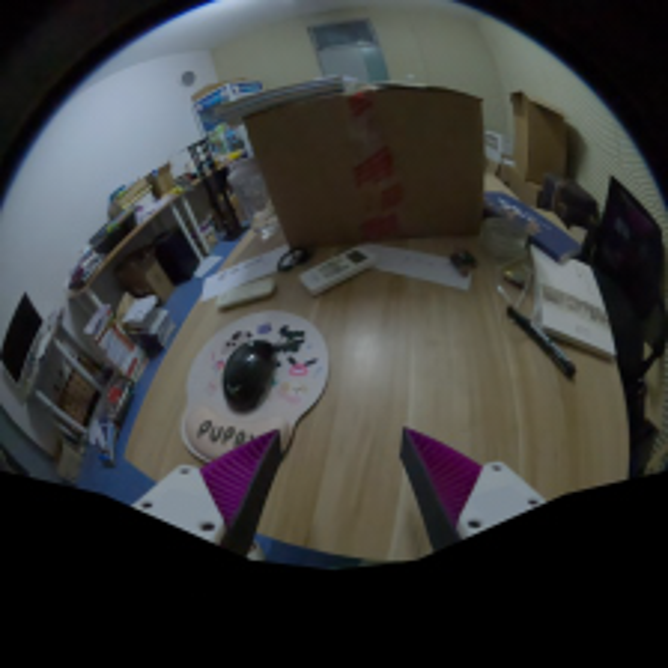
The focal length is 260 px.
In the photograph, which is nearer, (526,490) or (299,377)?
(526,490)

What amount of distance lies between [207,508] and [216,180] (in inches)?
113.52

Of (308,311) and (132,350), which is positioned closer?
(308,311)

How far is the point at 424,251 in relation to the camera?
458 mm

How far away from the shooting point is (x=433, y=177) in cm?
38.1

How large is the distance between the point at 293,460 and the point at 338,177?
441 mm

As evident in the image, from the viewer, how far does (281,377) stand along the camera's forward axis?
336 millimetres

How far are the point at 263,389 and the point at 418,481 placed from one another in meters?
0.249

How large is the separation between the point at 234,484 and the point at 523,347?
364mm

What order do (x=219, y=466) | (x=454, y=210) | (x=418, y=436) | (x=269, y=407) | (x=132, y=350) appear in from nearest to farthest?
(x=219, y=466) < (x=418, y=436) < (x=269, y=407) < (x=454, y=210) < (x=132, y=350)

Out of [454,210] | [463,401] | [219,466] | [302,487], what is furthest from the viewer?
[454,210]

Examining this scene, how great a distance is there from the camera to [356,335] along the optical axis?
36.3 centimetres

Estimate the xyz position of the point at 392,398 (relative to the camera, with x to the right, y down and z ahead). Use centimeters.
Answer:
(6.7, 7.5, 29.2)

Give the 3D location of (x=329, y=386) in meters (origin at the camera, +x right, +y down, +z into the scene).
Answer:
(-0.006, 0.065, 0.319)

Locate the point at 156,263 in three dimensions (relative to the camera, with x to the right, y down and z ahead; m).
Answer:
(-1.569, -0.614, 1.844)

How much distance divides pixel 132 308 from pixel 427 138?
197.3cm

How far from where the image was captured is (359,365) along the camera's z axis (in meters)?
0.330

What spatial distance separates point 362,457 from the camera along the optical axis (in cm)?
25.4

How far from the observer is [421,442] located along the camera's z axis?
0.131 m

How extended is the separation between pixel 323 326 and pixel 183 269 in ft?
7.128

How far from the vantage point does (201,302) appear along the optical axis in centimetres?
50.4

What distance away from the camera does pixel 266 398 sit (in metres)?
0.320

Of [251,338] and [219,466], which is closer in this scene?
[219,466]
